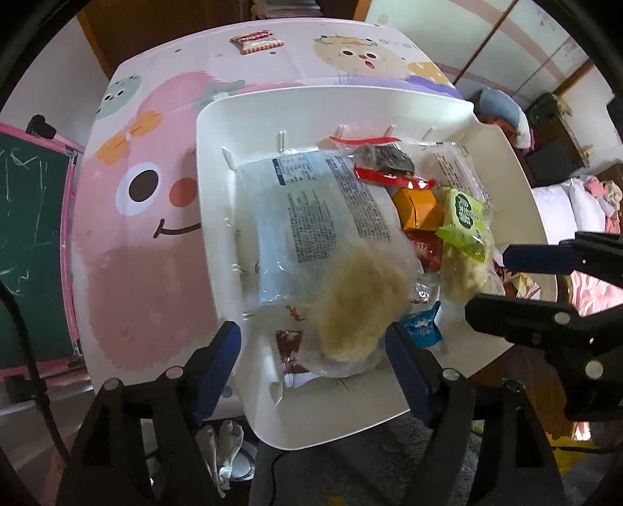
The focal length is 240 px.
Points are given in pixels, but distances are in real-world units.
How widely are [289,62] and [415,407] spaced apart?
0.416 metres

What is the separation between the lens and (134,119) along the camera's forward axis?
22.6cm

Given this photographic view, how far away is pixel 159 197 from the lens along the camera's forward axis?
21.3cm

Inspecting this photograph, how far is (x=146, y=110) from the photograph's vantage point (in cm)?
23.0

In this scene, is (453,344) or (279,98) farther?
(453,344)

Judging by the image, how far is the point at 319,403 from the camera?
0.161 metres

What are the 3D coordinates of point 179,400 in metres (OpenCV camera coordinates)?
(-0.044, 0.046, 0.062)

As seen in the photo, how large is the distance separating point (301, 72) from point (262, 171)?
8.37 inches

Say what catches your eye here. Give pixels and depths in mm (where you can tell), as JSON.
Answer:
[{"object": "brown packet", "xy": [290, 348], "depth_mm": 186}, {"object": "clear-wrapped pale cake", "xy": [358, 299]}, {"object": "blue packet", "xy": [422, 329], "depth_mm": 178}, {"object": "white bin", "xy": [206, 202], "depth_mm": 135}]

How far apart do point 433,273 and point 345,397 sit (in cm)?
12.6

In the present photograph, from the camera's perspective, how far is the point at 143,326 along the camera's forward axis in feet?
0.626

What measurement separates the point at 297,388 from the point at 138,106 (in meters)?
0.425

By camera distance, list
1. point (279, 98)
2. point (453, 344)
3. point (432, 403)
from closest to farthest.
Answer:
point (432, 403)
point (279, 98)
point (453, 344)

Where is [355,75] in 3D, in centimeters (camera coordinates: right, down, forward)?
(7.0, -28.6, 27.6)

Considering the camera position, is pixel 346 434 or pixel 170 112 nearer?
pixel 346 434

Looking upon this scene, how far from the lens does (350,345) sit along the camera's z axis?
5.66 inches

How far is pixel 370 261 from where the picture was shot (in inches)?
5.71

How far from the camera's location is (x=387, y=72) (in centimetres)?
28.8
